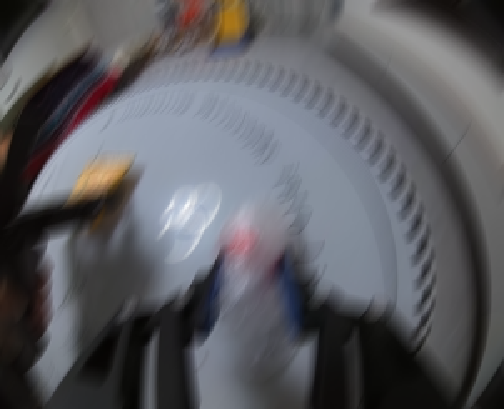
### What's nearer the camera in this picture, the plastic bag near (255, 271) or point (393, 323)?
Point (393, 323) is nearer the lens.

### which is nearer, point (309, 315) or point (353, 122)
It looks like point (309, 315) is nearer.

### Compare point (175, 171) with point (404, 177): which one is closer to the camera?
Point (175, 171) sits closer.

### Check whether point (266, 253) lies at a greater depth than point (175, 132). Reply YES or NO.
NO

